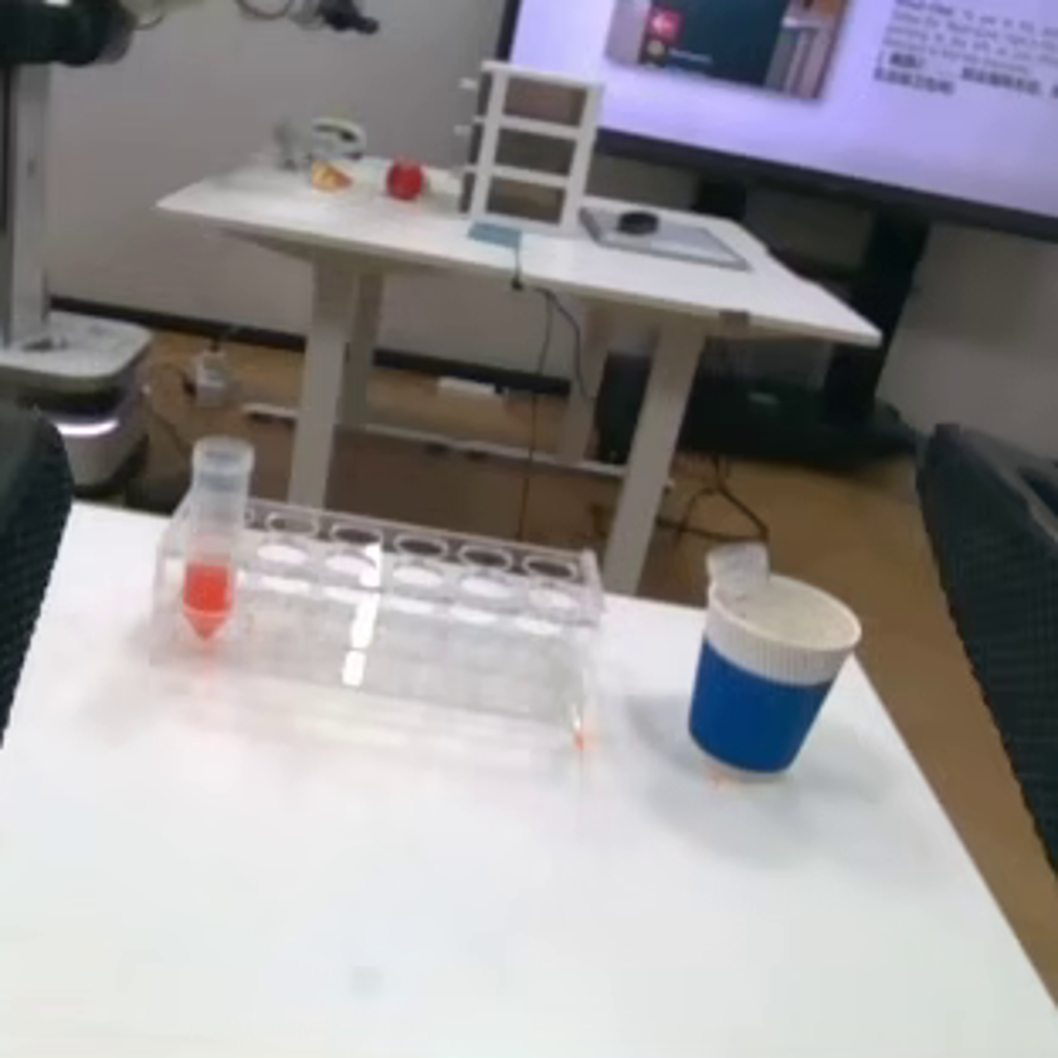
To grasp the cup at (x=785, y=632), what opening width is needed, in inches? 2.5
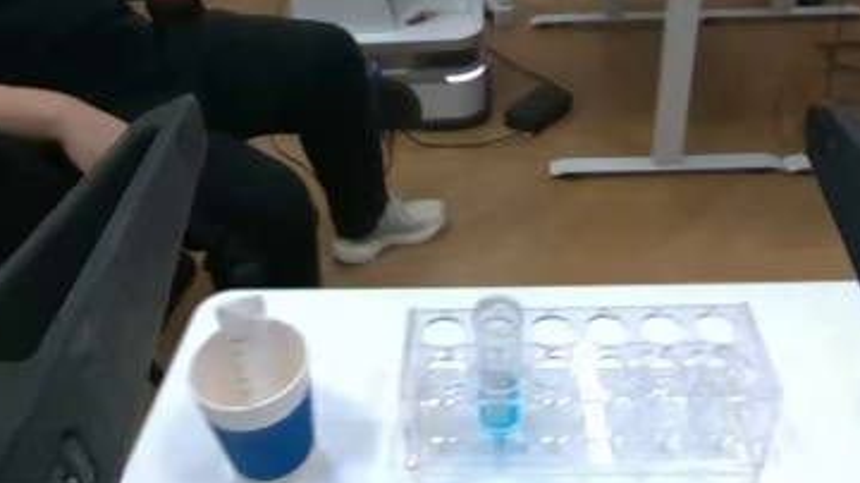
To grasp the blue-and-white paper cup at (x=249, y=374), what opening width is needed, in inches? 2.8
